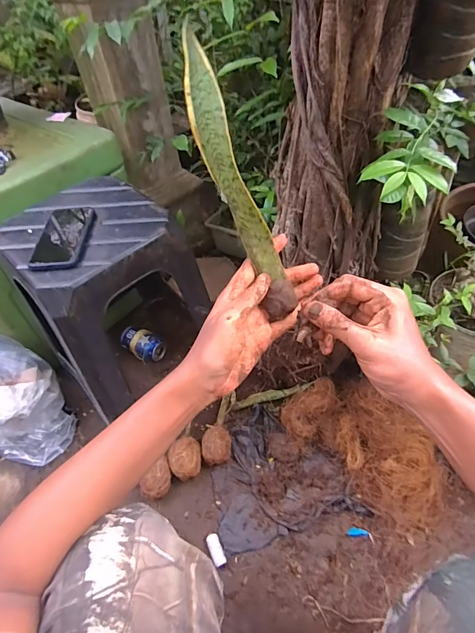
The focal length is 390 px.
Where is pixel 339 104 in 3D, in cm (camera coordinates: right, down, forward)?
(12.2, -25.4, 46.2)

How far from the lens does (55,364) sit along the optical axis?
96.3cm

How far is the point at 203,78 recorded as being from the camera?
0.333m

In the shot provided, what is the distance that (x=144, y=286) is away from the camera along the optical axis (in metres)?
1.152

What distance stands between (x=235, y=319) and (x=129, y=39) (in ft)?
3.088

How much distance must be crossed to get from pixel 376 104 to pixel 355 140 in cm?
4.6

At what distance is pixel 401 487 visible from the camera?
2.431 ft

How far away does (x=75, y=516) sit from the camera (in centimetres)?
32.8

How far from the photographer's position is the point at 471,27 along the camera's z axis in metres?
0.416

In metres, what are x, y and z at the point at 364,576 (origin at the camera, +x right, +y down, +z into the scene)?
(0.230, 0.473, 0.702)

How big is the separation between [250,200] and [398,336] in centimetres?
17.4

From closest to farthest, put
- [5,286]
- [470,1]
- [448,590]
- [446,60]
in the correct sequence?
[448,590] → [470,1] → [446,60] → [5,286]

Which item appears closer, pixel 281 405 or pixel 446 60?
pixel 446 60

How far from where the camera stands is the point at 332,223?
58.8cm

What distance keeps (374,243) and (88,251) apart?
0.475 meters

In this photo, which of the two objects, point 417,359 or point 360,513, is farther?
point 360,513

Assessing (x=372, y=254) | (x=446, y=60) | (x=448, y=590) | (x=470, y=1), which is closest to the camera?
(x=448, y=590)

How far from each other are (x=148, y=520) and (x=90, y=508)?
2.02 inches

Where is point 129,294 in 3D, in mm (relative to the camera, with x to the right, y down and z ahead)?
(-320, -66, 1146)

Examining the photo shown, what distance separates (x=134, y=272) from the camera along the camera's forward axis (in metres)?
0.648

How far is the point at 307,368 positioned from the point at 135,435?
53.8 centimetres

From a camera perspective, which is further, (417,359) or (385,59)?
(385,59)

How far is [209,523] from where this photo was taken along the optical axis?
2.512 feet
